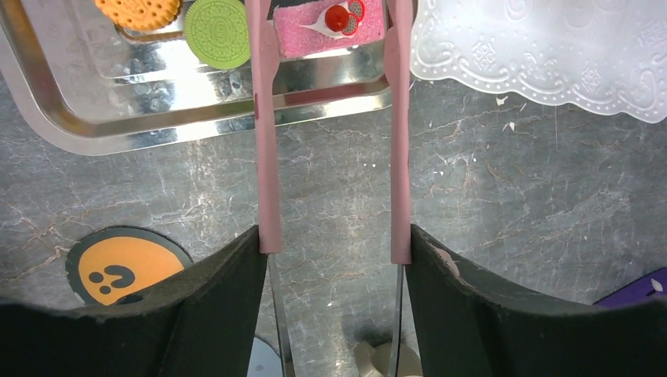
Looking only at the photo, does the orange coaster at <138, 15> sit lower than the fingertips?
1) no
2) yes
1) no

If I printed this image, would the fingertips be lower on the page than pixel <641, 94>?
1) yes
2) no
1) yes

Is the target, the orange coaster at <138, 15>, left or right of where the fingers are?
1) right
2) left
2) left

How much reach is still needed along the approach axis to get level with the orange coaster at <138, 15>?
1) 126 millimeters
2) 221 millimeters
1) 126 millimeters

